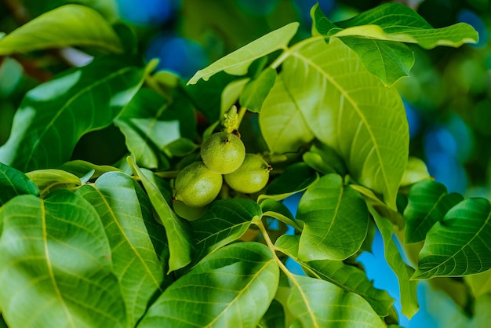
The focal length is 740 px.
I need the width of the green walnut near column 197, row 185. 2.7 cm
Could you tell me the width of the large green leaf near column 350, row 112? 6.2 cm
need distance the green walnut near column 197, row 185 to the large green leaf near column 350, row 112 12.6 cm
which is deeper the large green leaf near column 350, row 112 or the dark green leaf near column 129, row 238 The large green leaf
